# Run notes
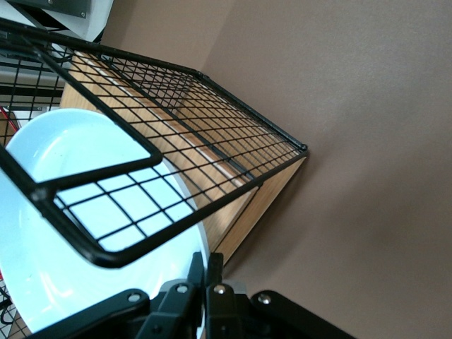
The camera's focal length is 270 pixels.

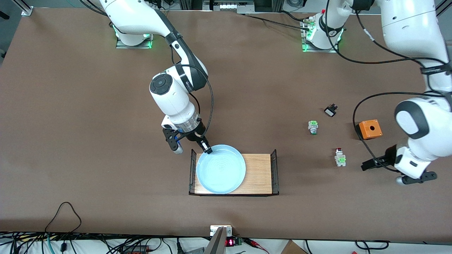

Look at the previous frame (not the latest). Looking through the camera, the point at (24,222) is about 22 centimeters away.
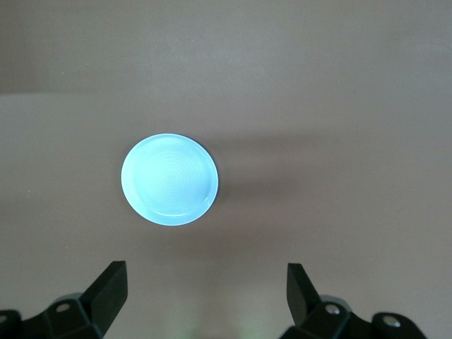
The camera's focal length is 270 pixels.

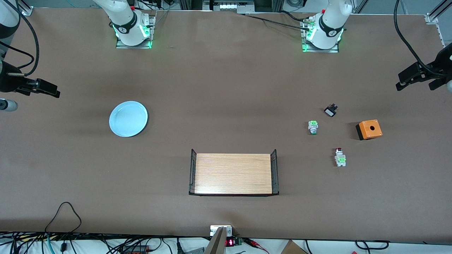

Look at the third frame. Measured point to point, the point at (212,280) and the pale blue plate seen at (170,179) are 25 centimeters apart.
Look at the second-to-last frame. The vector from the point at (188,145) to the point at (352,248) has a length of 42 centimeters.
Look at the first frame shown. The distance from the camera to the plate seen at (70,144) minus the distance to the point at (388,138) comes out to -6 centimeters.
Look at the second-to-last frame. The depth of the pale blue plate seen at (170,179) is 54 centimeters.
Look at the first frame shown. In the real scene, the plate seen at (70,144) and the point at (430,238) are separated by 32 centimeters, point to point.
